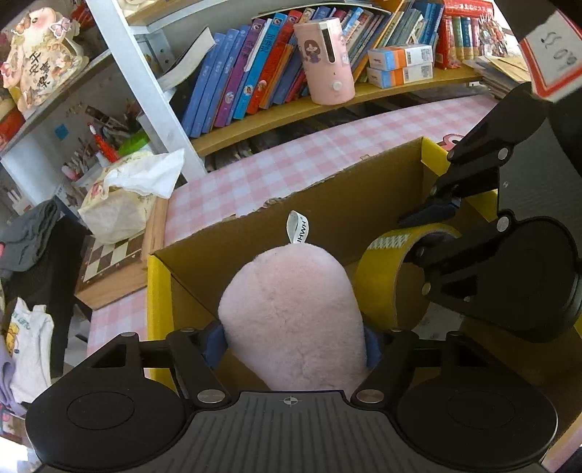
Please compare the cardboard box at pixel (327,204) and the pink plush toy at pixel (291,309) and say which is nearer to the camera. The pink plush toy.
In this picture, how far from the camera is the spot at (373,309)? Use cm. About 15.2 centimetres.
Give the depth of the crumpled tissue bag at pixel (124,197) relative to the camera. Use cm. About 27.6 centimetres.
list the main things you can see A box with a pale crinkly bundle and a yellow roll in it, a black gripper, a checked cloth, a row of books, a pink cylinder and a chessboard.
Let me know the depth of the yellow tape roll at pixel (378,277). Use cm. About 15.3 centimetres.
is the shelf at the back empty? No, it has a row of books and other items on it.
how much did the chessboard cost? Can't tell from the photo.
